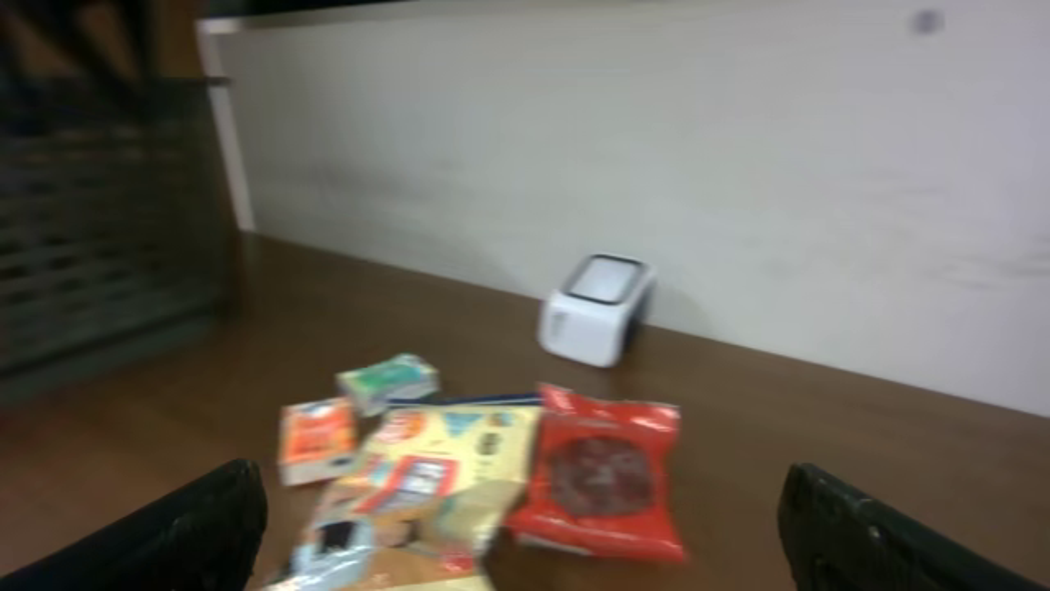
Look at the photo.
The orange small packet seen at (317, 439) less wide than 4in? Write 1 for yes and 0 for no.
1
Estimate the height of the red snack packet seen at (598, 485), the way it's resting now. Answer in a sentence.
It stands 1.5in high.
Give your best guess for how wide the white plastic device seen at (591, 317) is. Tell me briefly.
3.5in wide.
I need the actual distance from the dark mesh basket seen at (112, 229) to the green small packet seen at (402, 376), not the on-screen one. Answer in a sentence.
The distance is about 12.4in.
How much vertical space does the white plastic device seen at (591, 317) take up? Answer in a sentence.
Its top is 3.3in up.
